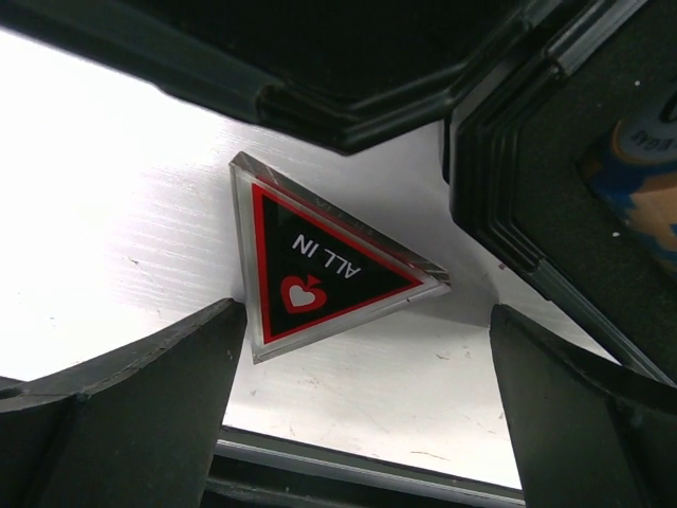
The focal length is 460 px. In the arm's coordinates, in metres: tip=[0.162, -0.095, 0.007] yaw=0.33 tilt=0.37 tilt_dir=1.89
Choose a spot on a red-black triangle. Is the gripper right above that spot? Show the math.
Red-black triangle: at (325, 275)
Spot straight below the gripper: (364, 311)
Gap right in the picture ~ -0.011 m
Gap up in the picture ~ 0.017 m
Picture right, in the arm's axes = (cos(yaw), sin(yaw)) = (cos(0.33), sin(0.33)) = (0.946, 0.324)
Picture up, in the arm's axes = (-sin(yaw), cos(yaw)) = (-0.324, 0.946)
Move = gap right * picture right + gap up * picture up = -0.011 * (0.946, 0.324) + 0.017 * (-0.324, 0.946) = (-0.016, 0.013) m
Goal = tip + move = (0.162, -0.095) + (-0.016, 0.013) = (0.146, -0.082) m
Distance to move = sqrt((-0.016)**2 + 0.013**2) = 0.021 m
Lined up (within 0.02 m)? 0.021 >= 0.02, so no
